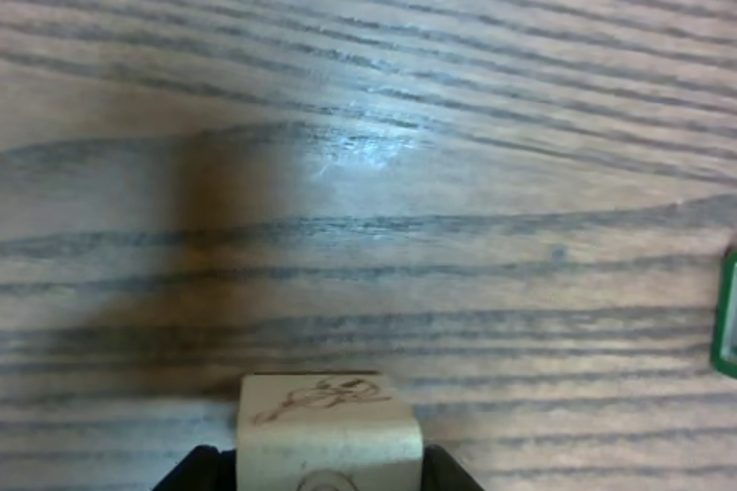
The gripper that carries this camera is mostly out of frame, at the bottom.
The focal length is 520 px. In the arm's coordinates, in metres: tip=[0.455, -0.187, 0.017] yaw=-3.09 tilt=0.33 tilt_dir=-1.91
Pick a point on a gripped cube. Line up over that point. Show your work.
Gripped cube: pixel (327, 427)
Where the gripper would land: (302, 476)
Gap right in the image: about 0.004 m
Gap up in the image: about 0.013 m
Image right, in the arm's axes = (cos(yaw), sin(yaw)) = (cos(-3.09), sin(-3.09)) = (-0.999, -0.052)
Image up, in the arm's axes = (-sin(yaw), cos(yaw)) = (0.052, -0.999)
Move = gap right * image right + gap up * image up = 0.004 * (-0.999, -0.052) + 0.013 * (0.052, -0.999) = (-0.003, -0.013) m
Goal = tip + move = (0.455, -0.187) + (-0.003, -0.013) = (0.452, -0.200) m
Distance to move = sqrt((-0.003)^2 + (-0.013)^2) = 0.013 m
Lined up before the move (within 0.02 m)? 0.013 < 0.02, so yes
